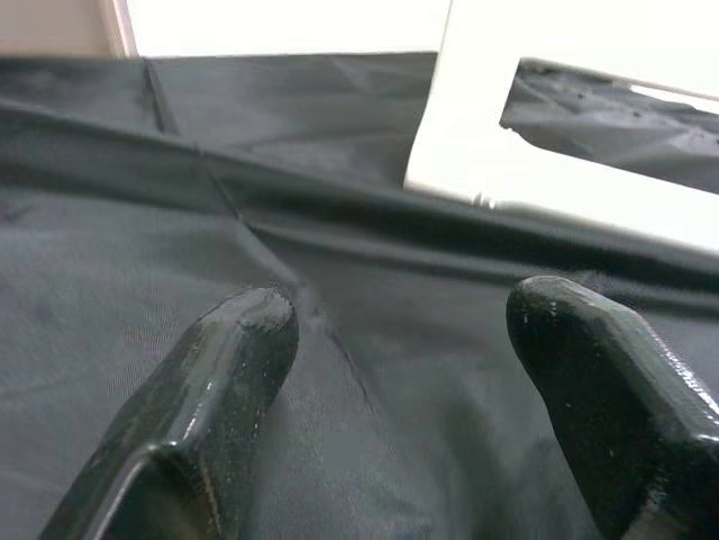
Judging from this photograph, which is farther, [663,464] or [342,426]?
[342,426]

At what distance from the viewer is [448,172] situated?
0.239 meters

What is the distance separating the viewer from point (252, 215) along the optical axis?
226 mm

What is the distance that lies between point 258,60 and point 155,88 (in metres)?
0.175

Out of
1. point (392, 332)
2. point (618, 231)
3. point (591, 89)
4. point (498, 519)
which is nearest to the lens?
point (498, 519)

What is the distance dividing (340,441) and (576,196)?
183 millimetres

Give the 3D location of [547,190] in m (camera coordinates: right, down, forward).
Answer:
(0.096, -0.041, 0.237)

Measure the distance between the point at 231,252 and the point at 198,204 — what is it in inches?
1.99

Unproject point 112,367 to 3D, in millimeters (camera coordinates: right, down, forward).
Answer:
(-70, 28, 127)

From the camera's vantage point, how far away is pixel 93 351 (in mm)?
132

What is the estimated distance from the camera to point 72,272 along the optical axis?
16.9 centimetres

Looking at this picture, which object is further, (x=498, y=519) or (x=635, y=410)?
(x=498, y=519)

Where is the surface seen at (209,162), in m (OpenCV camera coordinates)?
(-0.088, -0.061, 0.260)

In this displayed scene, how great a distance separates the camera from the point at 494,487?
0.368 ft

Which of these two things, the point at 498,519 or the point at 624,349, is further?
the point at 498,519

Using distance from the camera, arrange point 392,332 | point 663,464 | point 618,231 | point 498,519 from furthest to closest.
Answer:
point 618,231 → point 392,332 → point 498,519 → point 663,464

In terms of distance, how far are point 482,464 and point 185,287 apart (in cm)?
11.8

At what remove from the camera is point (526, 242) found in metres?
0.223

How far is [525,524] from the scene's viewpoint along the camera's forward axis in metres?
0.108

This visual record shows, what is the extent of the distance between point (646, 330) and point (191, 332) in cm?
7.0

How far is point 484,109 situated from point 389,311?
13.0 cm

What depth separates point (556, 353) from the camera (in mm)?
83

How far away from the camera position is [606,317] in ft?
0.234
